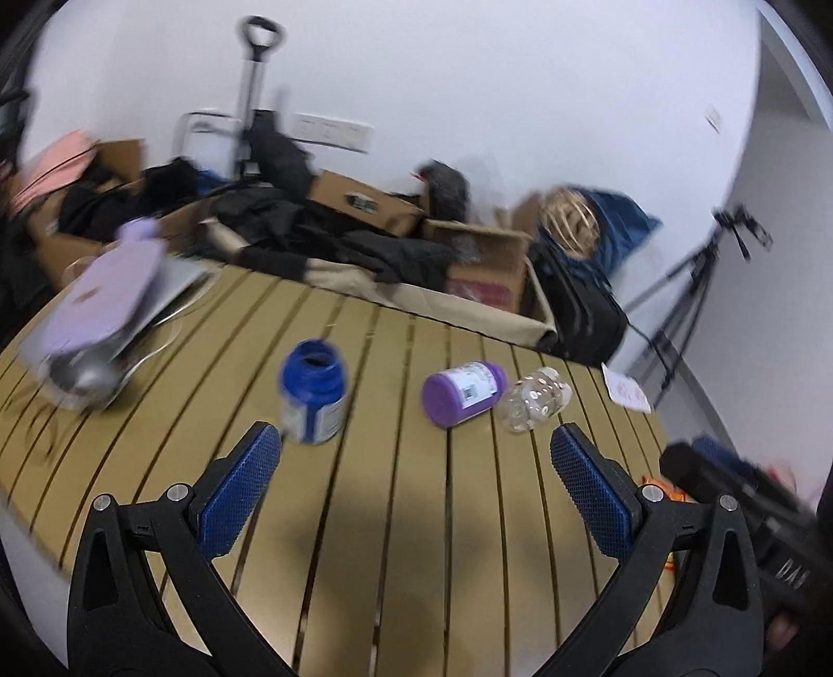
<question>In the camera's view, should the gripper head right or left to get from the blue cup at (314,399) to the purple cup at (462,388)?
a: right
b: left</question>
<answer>a</answer>
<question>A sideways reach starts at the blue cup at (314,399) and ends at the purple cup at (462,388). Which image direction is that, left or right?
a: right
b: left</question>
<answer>a</answer>
